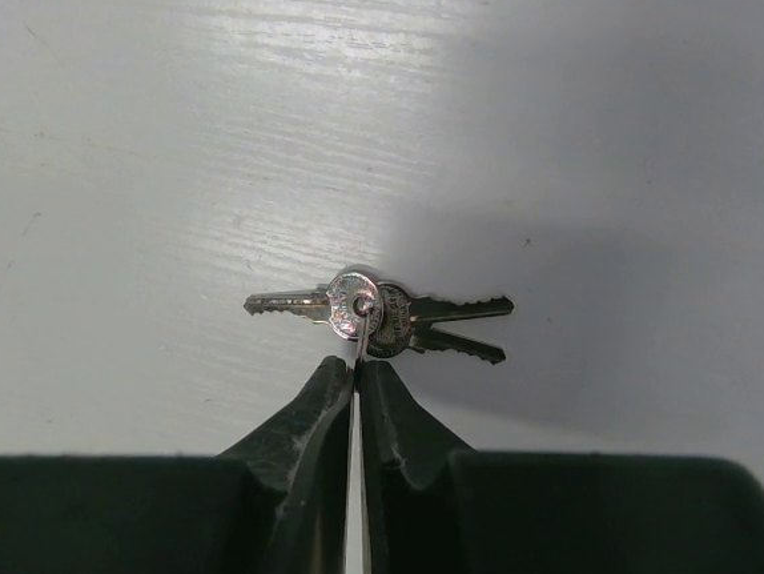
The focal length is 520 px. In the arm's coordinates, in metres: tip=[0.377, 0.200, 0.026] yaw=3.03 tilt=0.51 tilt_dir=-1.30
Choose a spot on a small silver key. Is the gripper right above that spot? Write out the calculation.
Small silver key: pixel (329, 304)
Going straight down, the gripper lands at: (364, 350)
Error right in the image: about -0.011 m
Error up in the image: about 0.014 m
Image right, in the arm's axes = (cos(yaw), sin(yaw)) = (cos(3.03), sin(3.03)) = (-0.994, 0.111)
Image up, in the arm's axes = (-sin(yaw), cos(yaw)) = (-0.111, -0.994)
Move = error right * image right + error up * image up = -0.011 * (-0.994, 0.111) + 0.014 * (-0.111, -0.994) = (0.009, -0.015) m
Goal = tip + move = (0.377, 0.200) + (0.009, -0.015) = (0.386, 0.185) m
Length of the move = sqrt(0.009^2 + (-0.015)^2) = 0.017 m
Lined up (within 0.02 m)? 0.017 < 0.02, so yes
